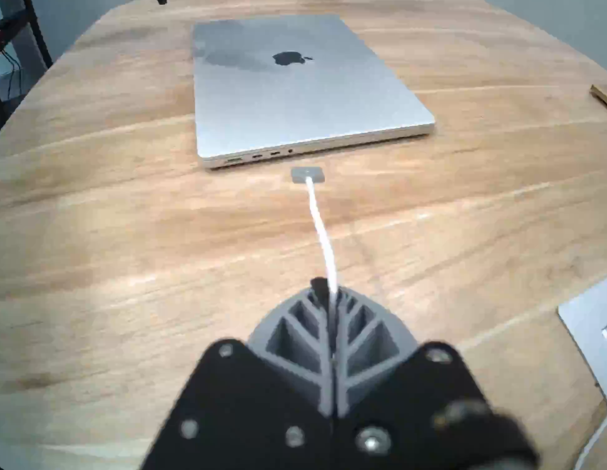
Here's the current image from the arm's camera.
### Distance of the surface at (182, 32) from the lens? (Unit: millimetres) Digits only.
418

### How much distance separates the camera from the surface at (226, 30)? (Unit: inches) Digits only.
15.0

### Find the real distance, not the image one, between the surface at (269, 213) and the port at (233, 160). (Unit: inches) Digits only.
2.3

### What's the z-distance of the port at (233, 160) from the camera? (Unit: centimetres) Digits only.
24.5

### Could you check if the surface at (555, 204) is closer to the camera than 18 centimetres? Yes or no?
No.

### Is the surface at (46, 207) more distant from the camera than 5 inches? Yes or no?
Yes.

